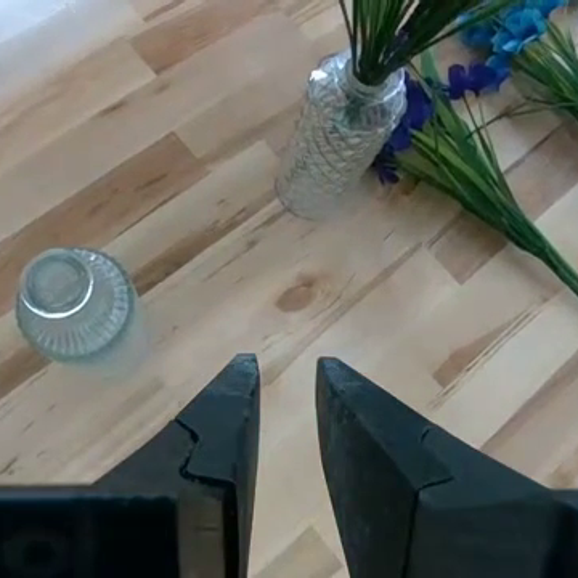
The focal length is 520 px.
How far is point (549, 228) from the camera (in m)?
0.393
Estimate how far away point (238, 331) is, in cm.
35.0
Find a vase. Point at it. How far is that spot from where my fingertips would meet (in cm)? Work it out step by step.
Where the fingertips would meet: at (294, 384), depth ≈ 11.0 cm
Vase: at (350, 114), depth ≈ 26.8 cm
Ahead = object depth - fingertip depth = 26.8 - 11.0 = 15.8 cm
Right of the fingertips ≈ 4.4 cm
Down from the fingertips ≈ -11.1 cm
Distance = √(ahead² + right² + down²) = √(15.8² + 4.4² + (-11.1)²) = 19.8 cm
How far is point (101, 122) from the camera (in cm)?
37.9
